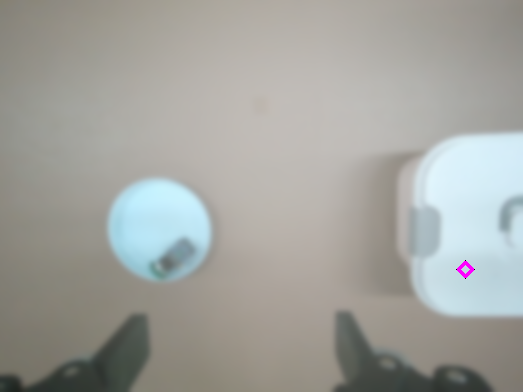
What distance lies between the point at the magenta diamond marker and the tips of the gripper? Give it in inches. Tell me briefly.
approx 14.3 in
